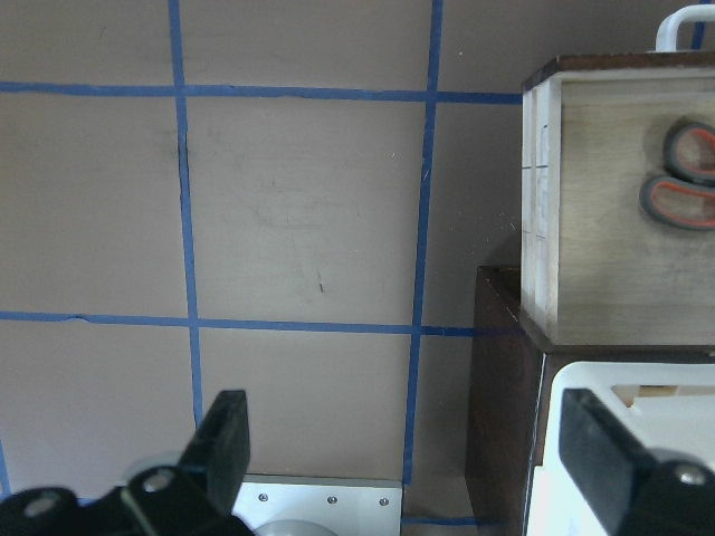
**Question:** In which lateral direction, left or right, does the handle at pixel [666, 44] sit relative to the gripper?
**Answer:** right

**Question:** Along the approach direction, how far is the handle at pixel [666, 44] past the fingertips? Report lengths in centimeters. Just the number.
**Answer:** 22.6

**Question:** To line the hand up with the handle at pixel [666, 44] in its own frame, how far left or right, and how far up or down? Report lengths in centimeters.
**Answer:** right 18.3, then up 14.5

